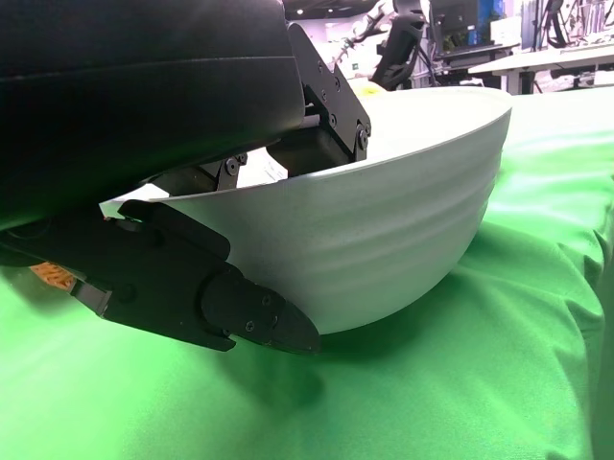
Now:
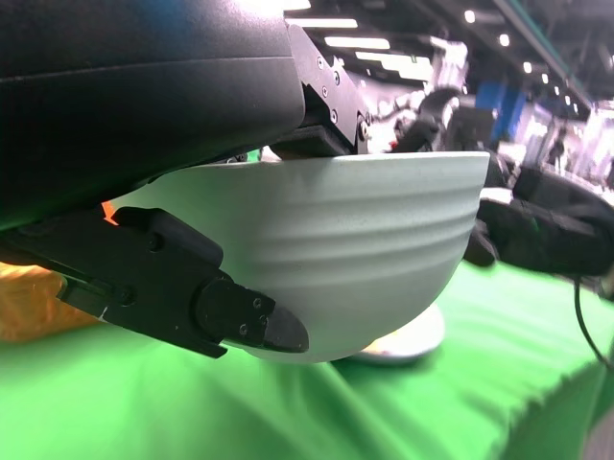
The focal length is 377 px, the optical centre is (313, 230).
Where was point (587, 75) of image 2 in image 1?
out of view
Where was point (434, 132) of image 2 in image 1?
[418, 27]
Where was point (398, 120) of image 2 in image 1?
[378, 33]
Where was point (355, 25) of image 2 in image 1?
out of view
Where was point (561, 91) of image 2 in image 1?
out of view
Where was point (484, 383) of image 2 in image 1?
[568, 171]
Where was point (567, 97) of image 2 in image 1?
out of view
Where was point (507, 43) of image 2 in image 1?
out of view
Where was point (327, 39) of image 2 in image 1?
out of view
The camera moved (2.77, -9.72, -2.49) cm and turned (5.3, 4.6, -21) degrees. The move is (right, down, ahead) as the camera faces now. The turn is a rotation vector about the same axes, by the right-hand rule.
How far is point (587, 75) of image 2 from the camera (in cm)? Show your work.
Same point in image 1: out of view, so can't triangulate
Depth ~ 495.4 cm
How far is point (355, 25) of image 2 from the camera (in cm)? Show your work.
Same point in image 1: out of view, so can't triangulate
Depth ~ 535.7 cm
